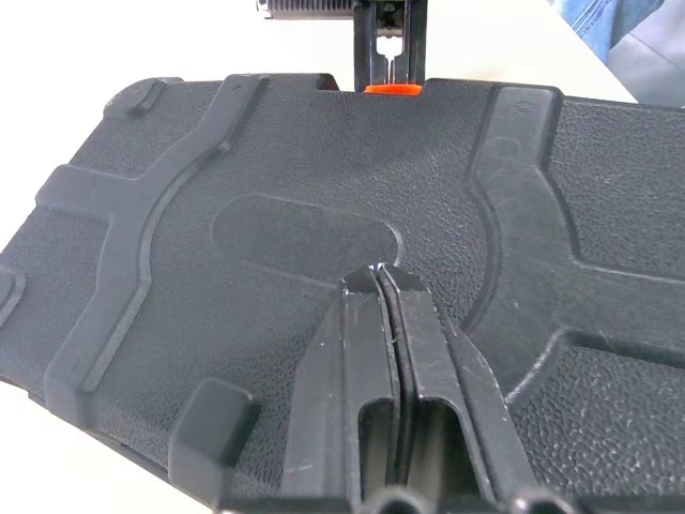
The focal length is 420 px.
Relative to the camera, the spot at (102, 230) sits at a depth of 14.4 centimetres.
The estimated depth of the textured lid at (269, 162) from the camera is 13.9 centimetres.
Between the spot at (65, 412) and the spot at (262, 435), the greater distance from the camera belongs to the spot at (65, 412).
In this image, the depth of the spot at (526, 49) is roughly 21.7 centimetres.
